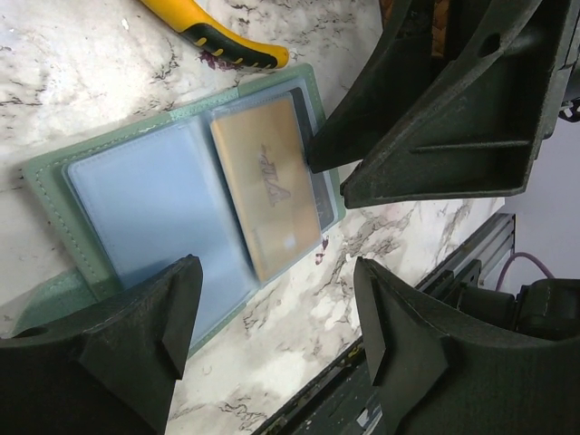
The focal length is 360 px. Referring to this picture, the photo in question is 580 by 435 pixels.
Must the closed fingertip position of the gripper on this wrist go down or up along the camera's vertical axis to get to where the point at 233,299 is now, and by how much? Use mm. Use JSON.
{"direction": "down", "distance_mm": 21}

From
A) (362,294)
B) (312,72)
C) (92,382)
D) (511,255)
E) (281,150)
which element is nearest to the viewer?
(92,382)

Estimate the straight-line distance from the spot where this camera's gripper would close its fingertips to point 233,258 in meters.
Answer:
0.036

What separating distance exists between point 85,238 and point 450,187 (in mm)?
156

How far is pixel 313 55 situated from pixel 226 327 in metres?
0.171

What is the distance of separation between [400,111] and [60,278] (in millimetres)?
184

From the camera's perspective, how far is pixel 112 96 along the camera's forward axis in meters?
0.138

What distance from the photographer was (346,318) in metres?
0.277

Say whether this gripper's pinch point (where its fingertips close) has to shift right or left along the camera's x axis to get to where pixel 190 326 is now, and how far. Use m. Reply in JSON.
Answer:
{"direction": "left", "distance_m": 0.032}

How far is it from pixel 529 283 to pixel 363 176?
66.8 cm

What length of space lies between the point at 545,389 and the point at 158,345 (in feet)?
0.309

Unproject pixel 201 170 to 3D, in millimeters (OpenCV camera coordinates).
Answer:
(-42, -23, 163)

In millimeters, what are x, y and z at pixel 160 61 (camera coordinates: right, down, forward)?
(-56, -69, 150)

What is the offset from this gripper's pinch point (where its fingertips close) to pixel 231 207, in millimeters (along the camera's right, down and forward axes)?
(-23, -26, 25)

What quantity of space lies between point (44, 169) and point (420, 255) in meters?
0.341

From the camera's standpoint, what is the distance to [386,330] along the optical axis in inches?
4.22

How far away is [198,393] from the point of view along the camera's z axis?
180mm

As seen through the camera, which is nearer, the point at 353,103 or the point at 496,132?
the point at 496,132

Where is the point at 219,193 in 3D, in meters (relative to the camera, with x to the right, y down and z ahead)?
(-0.035, -0.014, 0.169)

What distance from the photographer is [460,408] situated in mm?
63

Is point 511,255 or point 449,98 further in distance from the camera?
point 511,255

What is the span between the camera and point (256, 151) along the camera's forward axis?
17.9cm

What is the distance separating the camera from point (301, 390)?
0.243 m

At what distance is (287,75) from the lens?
20.1 centimetres

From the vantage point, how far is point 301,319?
23.6 centimetres

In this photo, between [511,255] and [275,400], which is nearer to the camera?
[275,400]

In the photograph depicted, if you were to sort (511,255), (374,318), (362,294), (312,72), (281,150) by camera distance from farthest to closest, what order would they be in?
(511,255)
(312,72)
(281,150)
(362,294)
(374,318)
